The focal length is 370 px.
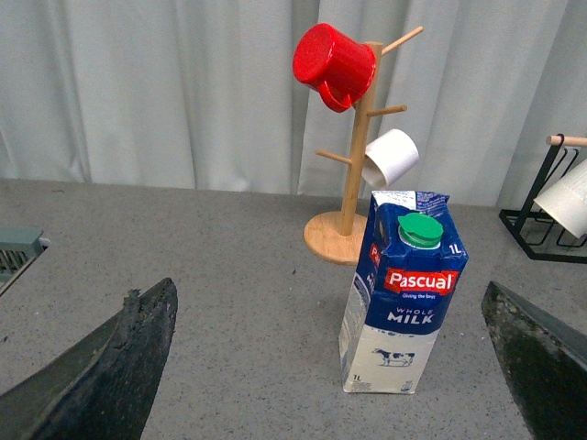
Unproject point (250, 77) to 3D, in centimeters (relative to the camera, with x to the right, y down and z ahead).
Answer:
(-6.7, -23.9, 59.0)

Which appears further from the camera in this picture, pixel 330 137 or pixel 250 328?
pixel 330 137

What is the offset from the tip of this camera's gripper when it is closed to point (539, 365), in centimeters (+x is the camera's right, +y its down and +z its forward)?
(4.4, 1.2, -2.2)

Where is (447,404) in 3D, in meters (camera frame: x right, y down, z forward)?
(0.157, 0.182, 0.369)

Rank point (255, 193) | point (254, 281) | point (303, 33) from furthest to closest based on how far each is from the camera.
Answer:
point (255, 193), point (303, 33), point (254, 281)

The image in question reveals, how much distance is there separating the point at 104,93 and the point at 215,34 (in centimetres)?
21.7

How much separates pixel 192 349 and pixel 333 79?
0.34 m

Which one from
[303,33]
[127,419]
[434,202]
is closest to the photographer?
[127,419]

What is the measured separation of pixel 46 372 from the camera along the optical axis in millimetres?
64

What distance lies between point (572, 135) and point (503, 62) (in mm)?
209

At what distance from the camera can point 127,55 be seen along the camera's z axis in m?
0.58

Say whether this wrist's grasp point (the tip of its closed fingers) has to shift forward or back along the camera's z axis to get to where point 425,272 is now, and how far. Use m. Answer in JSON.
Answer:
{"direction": "forward", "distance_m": 0.172}

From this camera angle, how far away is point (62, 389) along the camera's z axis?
0.06 metres

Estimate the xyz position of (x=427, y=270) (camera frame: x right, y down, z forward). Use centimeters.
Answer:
(10.1, 3.4, 27.3)

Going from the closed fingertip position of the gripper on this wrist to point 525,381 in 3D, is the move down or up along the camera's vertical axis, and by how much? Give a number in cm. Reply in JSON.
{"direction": "down", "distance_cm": 1.8}

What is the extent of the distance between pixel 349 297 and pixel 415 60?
1.295ft

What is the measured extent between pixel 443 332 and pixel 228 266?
0.30 meters

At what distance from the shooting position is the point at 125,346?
0.238ft

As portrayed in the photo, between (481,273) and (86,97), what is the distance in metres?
0.70

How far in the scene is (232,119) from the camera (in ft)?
2.10

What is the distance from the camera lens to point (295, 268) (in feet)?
1.74

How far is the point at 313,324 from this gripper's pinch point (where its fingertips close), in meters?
0.36

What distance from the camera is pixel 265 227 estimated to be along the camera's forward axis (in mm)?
611

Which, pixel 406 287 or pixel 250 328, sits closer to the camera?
pixel 406 287

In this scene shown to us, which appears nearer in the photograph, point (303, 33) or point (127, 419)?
point (127, 419)

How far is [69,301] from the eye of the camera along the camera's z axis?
1.490 ft

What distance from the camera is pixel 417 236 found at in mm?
270
